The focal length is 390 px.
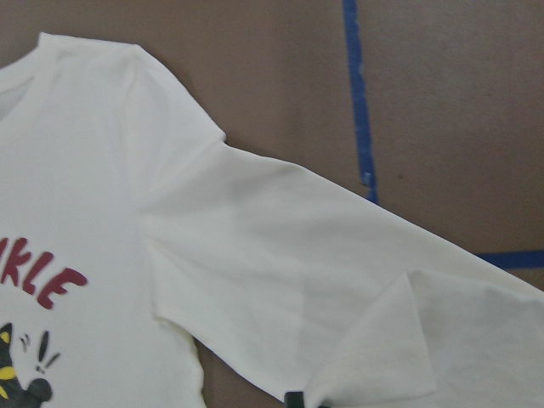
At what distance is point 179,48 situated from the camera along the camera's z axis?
325 millimetres

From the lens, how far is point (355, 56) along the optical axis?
290mm

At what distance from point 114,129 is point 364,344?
26.2 centimetres

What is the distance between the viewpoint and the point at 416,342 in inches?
7.09

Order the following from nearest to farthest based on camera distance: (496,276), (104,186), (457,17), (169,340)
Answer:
(496,276) → (457,17) → (169,340) → (104,186)

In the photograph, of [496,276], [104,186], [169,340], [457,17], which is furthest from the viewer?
[104,186]

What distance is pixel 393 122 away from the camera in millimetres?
281

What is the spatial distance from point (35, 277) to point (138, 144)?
149mm

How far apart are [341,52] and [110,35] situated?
0.667 ft

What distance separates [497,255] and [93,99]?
1.089 ft

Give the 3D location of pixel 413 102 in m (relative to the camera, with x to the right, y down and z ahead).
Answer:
(0.099, -0.071, 0.278)

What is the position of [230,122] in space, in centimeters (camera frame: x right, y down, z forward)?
(-3.3, -6.3, 30.9)

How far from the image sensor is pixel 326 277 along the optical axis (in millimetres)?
273

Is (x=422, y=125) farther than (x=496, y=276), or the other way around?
(x=422, y=125)

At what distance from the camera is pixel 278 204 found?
0.282 m

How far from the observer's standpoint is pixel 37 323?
1.089 ft

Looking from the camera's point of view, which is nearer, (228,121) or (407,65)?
(407,65)

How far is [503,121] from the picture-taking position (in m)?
0.257

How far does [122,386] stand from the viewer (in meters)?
0.299

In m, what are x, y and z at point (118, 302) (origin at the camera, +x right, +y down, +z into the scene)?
(-0.122, 0.079, 0.311)

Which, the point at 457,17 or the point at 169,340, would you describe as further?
the point at 169,340

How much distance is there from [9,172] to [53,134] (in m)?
0.055

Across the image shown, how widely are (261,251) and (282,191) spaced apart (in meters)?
0.046
